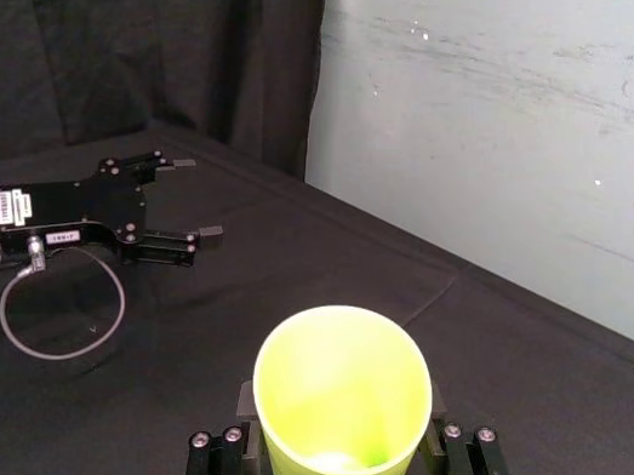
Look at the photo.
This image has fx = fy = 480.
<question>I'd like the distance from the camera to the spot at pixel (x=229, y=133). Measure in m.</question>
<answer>0.903 metres</answer>
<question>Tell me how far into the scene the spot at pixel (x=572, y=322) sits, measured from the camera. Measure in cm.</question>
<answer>46.3 centimetres</answer>
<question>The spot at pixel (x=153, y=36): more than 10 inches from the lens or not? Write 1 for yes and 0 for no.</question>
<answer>1</answer>
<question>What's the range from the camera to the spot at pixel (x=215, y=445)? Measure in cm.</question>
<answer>15.0 centimetres</answer>
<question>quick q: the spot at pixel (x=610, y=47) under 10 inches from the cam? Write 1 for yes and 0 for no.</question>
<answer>0</answer>
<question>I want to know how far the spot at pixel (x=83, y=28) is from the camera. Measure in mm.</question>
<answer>690 millimetres</answer>
